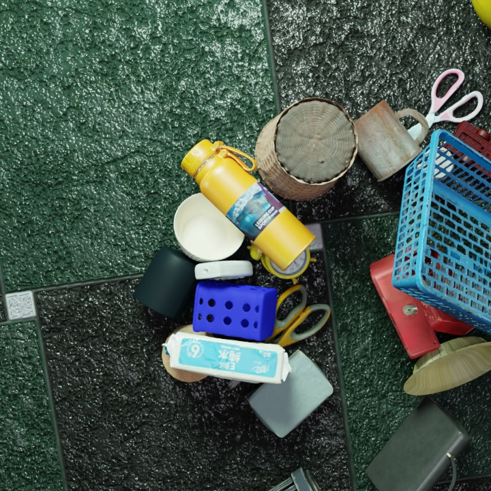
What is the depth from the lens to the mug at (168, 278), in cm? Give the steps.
Edge pixels: (185, 255), (152, 310)
Real span parallel to the image plane ~ 10.6 cm
Span in pixels = sqrt((185 - 152)**2 + (310 - 255)**2) = 64 px
Focal length ~ 630 px
Distance from the camera = focal length * real span / span in pixels = 630 * 10.6 / 64 = 104.3 cm
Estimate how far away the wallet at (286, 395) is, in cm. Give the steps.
Edge pixels: (260, 420), (318, 367)
Real span parallel to the image plane ~ 13.5 cm
Span in pixels = sqrt((318 - 260)**2 + (420 - 367)**2) = 79 px
Distance from the camera = focal length * real span / span in pixels = 630 * 13.5 / 79 = 107.7 cm
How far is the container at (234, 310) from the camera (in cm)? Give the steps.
Edge pixels: (193, 305), (275, 316)
Real span parallel to the image plane ~ 13.4 cm
Span in pixels = sqrt((275 - 193)**2 + (316 - 305)**2) = 83 px
Distance from the camera = focal length * real span / span in pixels = 630 * 13.4 / 83 = 101.7 cm
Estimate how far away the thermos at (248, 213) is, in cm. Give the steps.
Edge pixels: (195, 144), (302, 252)
Real span parallel to the image plane ~ 23.9 cm
Span in pixels = sqrt((302 - 195)**2 + (252 - 144)**2) = 152 px
Distance from the camera = focal length * real span / span in pixels = 630 * 23.9 / 152 = 99.1 cm
